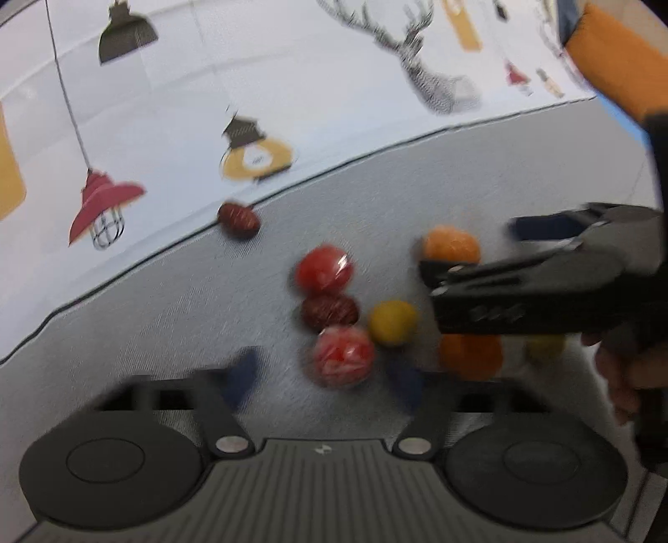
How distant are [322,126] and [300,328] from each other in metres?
0.196

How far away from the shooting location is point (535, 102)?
0.381 m

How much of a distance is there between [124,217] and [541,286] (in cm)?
26.6

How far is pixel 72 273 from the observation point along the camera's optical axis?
18.4cm

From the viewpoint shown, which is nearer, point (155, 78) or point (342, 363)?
point (342, 363)

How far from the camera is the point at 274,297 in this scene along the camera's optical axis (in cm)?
18.3

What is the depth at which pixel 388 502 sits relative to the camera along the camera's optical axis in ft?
0.146

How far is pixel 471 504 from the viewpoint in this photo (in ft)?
0.134

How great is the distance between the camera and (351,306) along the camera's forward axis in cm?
16.8

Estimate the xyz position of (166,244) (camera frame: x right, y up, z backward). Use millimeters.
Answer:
(-114, 25, -201)

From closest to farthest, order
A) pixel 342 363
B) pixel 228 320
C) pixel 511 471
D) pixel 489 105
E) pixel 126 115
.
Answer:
pixel 511 471, pixel 342 363, pixel 228 320, pixel 126 115, pixel 489 105

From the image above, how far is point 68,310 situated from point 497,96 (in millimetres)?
571

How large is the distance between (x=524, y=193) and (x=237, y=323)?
27.5 centimetres

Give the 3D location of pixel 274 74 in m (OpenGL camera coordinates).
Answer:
(-0.049, 0.197, -0.250)

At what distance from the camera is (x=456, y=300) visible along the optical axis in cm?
11.9

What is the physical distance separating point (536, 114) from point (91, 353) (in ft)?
2.004

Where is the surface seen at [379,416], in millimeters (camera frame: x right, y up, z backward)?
(28, -71, -148)

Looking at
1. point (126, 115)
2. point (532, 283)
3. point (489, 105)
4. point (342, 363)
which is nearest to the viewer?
point (532, 283)

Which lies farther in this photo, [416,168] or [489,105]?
[489,105]

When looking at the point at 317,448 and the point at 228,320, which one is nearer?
the point at 317,448

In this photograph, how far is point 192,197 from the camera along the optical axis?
0.726 feet

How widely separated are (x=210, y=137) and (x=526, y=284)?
0.255m

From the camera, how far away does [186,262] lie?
19.4 cm
